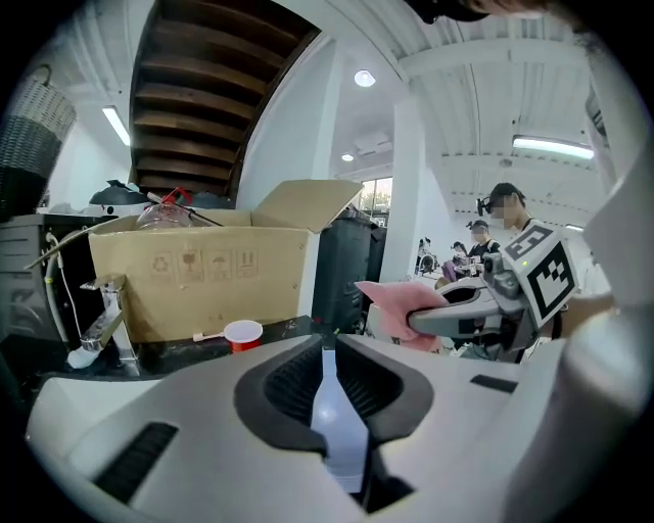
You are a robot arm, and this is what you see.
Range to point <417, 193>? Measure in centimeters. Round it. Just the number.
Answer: 107
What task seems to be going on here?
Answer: The gripper seems to be holding a flat, pale strip-like object, perhaps to move it somewhere.
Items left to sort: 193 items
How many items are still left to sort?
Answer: There are 193 items left to sort.
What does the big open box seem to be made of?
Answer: The big open box seems to be made of cardboard.
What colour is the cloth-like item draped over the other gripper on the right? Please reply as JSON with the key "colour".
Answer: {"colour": "pink"}
